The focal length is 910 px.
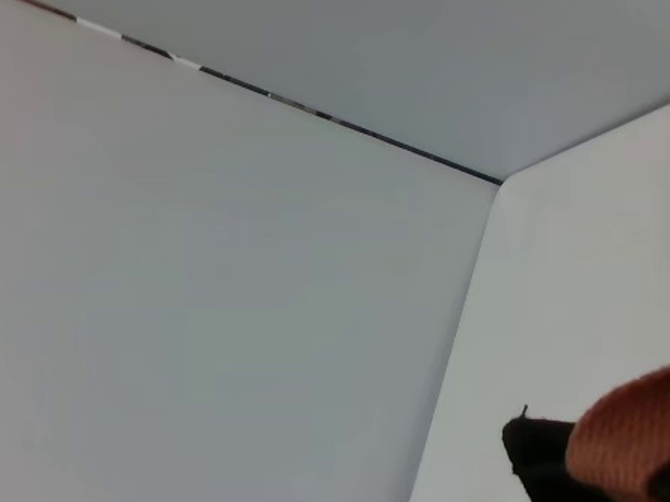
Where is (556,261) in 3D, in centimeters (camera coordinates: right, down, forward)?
(16.4, 0.8, 68.3)

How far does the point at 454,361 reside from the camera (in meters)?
0.80

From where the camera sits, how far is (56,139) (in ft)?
2.44

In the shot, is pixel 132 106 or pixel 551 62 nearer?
pixel 551 62

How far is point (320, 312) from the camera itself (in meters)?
0.79

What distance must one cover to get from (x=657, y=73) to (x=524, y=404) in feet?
0.79

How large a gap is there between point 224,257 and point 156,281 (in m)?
0.06

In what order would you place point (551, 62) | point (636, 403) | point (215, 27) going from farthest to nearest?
point (215, 27)
point (551, 62)
point (636, 403)

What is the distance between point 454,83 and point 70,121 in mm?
312

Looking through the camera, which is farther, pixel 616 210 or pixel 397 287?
pixel 397 287

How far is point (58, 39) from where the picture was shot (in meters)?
0.75

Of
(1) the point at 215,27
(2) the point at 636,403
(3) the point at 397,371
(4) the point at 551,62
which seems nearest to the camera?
(2) the point at 636,403

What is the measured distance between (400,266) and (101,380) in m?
0.28

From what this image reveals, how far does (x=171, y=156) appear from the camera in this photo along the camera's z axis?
0.77 meters

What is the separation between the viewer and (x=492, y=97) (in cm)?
66.7

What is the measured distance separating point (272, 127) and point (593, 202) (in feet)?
0.93

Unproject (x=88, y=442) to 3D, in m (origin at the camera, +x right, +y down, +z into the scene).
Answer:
(-0.197, 0.154, 0.726)

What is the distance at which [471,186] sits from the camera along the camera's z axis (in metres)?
0.84

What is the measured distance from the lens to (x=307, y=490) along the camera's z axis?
2.548 feet

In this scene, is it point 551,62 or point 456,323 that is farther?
point 456,323

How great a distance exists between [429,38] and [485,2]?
6.9 centimetres

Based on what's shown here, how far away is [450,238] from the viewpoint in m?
0.83

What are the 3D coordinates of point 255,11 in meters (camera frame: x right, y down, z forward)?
(-0.055, -0.167, 0.646)
